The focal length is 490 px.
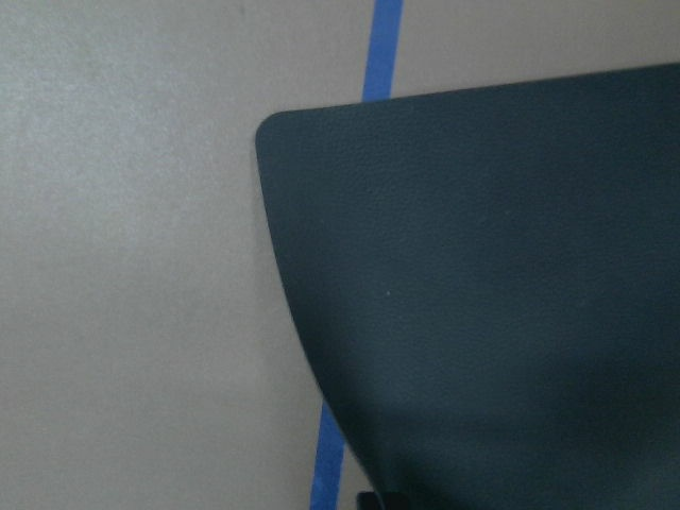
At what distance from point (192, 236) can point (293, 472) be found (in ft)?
0.302

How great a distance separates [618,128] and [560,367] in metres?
0.089

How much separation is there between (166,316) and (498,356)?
0.119 metres

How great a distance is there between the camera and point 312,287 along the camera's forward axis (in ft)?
0.569

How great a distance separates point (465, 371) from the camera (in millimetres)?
172

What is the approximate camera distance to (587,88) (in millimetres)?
176

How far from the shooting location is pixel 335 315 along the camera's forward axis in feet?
0.565

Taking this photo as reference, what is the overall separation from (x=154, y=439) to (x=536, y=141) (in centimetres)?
17.4

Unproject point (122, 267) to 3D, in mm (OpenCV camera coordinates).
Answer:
(-77, 5, 174)

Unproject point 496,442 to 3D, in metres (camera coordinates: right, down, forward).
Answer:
(0.055, 0.066, 0.171)

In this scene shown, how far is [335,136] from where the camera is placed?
6.85 inches

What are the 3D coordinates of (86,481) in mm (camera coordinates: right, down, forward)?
(-92, 83, 177)

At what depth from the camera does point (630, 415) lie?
174 millimetres

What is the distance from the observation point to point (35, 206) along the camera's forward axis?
174 mm

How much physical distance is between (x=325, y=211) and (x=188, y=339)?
6.7 centimetres

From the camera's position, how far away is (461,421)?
171 mm

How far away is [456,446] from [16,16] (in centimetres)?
21.5

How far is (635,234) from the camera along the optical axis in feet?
0.579
